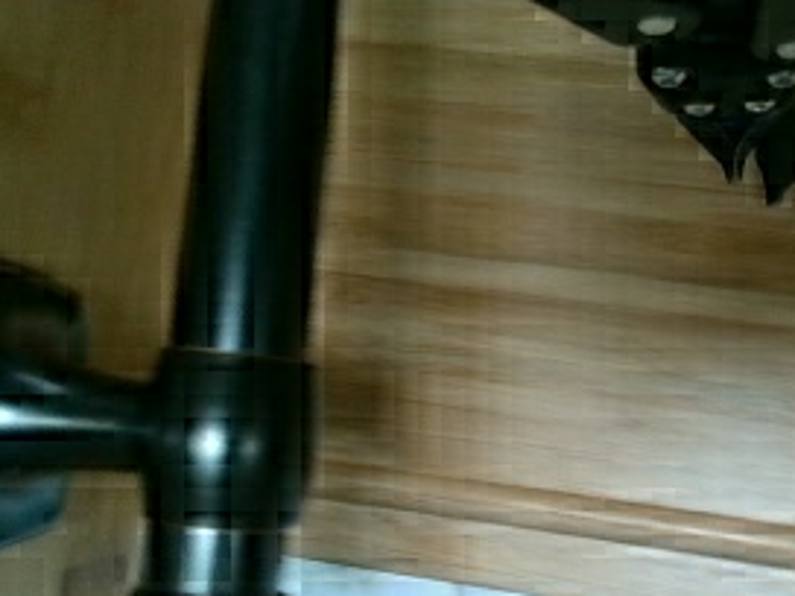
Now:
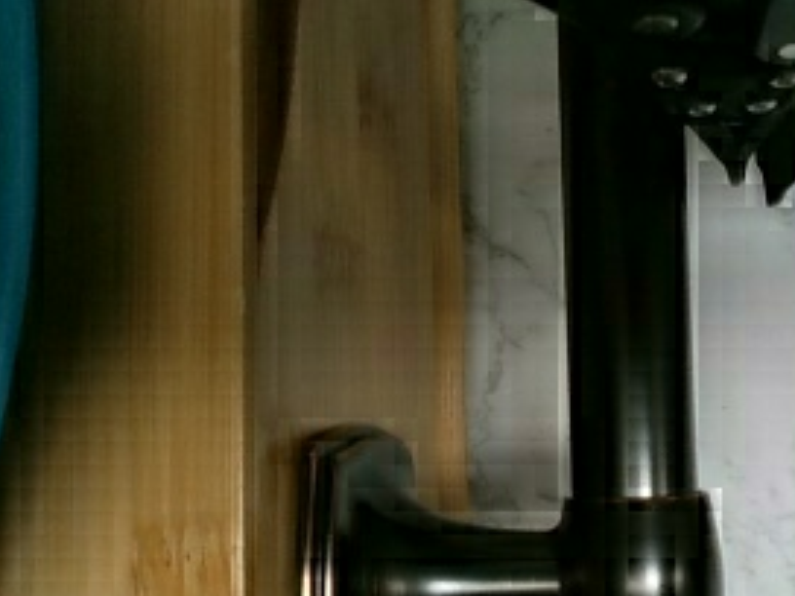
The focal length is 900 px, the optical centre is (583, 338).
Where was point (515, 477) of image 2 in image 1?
out of view
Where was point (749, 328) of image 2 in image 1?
out of view
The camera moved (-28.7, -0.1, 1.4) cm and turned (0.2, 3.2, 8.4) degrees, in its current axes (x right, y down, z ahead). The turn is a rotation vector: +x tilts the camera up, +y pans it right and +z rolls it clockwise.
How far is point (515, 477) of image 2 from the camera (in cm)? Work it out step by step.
Match in image 1: out of view, so can't triangulate
Estimated depth ≈ 23.6 cm
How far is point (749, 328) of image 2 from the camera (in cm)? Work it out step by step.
Match in image 1: out of view, so can't triangulate
Estimated depth ≈ 23.4 cm
